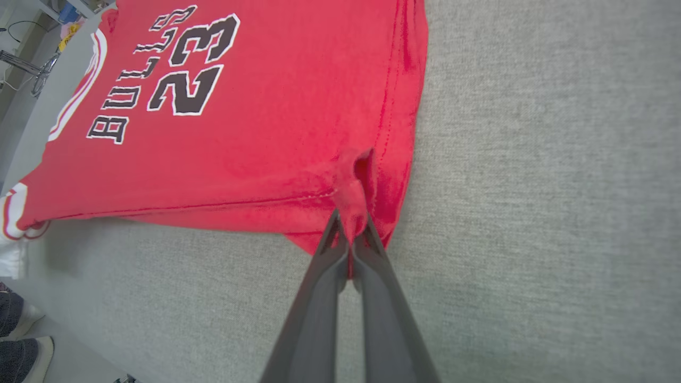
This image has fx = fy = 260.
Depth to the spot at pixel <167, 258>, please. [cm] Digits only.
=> 18.8
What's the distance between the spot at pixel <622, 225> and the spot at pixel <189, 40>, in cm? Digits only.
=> 30.8
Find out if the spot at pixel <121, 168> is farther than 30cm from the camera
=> No.
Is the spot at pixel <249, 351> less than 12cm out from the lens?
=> No.
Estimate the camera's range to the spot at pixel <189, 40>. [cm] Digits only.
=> 22.3
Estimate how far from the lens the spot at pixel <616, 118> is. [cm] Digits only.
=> 10.3
